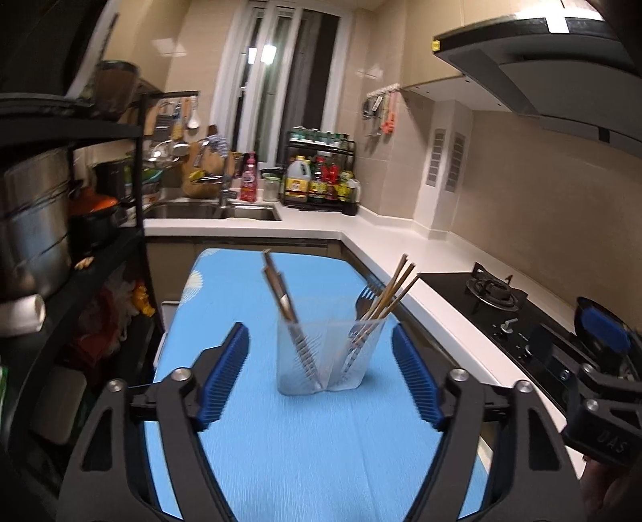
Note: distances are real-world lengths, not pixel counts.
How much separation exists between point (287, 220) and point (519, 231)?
3.287 ft

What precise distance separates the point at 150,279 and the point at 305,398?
843 millimetres

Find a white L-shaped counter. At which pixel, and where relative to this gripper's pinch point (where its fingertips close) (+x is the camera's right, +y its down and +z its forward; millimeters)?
[385, 245], offset (249, -96, 805)

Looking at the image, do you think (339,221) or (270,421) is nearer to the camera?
(270,421)

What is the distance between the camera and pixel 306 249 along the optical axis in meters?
1.006

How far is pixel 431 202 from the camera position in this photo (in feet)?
3.592

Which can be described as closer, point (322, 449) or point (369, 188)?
point (322, 449)

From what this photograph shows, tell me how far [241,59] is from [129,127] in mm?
1063

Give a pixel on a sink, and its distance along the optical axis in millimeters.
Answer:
[209, 211], 1206 millimeters

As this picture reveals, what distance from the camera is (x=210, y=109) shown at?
1.112 metres

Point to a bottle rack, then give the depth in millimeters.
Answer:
(321,177), 1327 millimeters

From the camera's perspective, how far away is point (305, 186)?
129.6 cm

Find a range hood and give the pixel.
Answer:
[542, 68]

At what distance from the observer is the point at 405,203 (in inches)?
46.56

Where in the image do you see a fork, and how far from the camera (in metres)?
(363,301), 0.354 metres

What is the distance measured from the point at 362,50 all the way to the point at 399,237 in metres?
1.285

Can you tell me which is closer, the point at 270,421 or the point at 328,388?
the point at 270,421

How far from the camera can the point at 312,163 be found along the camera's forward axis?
1327 millimetres

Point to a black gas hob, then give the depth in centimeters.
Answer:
(494,293), 60.7 centimeters

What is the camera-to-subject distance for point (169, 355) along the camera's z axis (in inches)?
14.15

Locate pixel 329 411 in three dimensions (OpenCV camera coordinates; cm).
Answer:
(1.2, 23.0, 32.8)

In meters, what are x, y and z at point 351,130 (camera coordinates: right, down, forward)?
(0.188, -0.829, 1.402)

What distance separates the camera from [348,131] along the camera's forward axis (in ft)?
4.596
